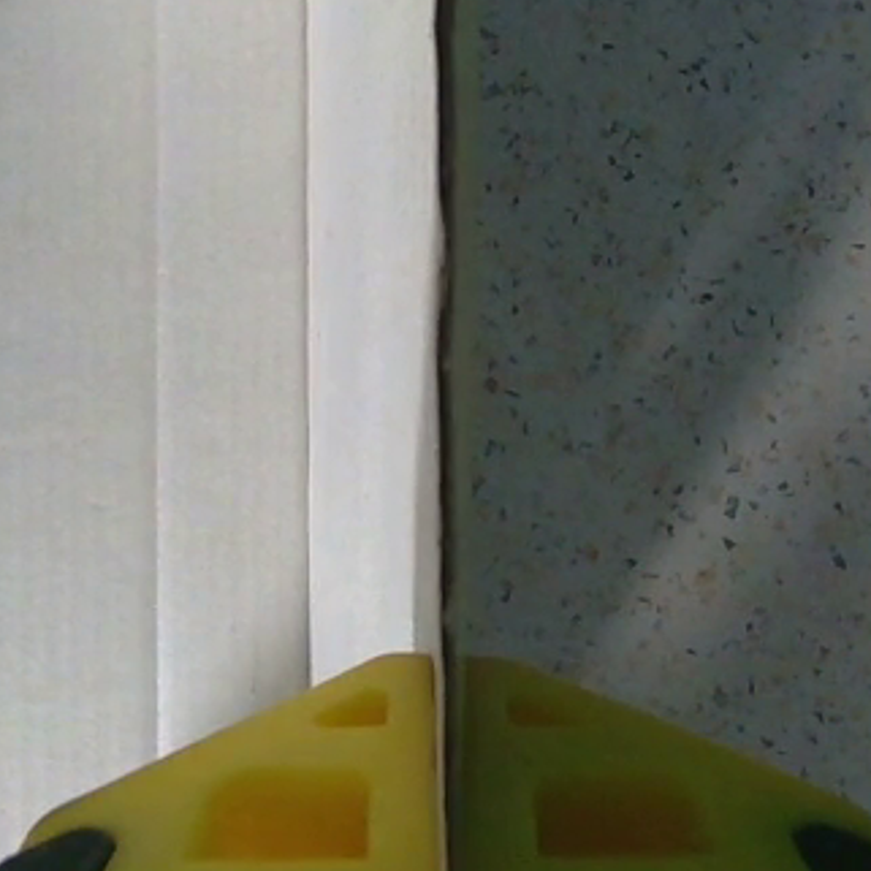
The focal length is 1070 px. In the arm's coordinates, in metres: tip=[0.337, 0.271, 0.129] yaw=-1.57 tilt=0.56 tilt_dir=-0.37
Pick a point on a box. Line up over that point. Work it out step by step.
Box: pixel (4, 234)
Going straight down, the gripper lands at: (330, 553)
Error right in the picture ≈ -0.058 m
Error up in the picture ≈ 0.057 m
Picture right, in the arm's axes = (cos(yaw), sin(yaw)) = (cos(-1.57), sin(-1.57)) = (0.001, -1.000)
Picture up, in the arm's axes = (-sin(yaw), cos(yaw)) = (1.000, 0.001)
Move = error right · picture right + error up · picture up = -0.058 · (0.001, -1.000) + 0.057 · (1.000, 0.001) = (0.057, 0.058) m
Target = tip + move = (0.337, 0.271) + (0.057, 0.058) = (0.394, 0.329) m
Distance to move = √(0.057² + 0.058²) = 0.081 m
Lined up before the move (within 0.02 m)? 0.081 ≥ 0.02, so no
